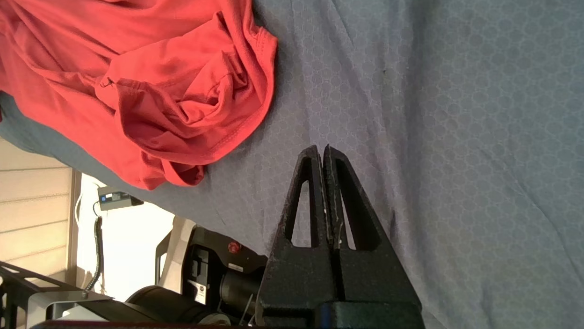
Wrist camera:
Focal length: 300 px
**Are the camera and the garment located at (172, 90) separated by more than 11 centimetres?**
Yes.

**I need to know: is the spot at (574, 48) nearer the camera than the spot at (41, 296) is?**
Yes.

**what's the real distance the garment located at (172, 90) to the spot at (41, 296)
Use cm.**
47.1

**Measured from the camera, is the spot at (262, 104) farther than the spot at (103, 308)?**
No.

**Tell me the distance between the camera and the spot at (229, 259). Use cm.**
68.5

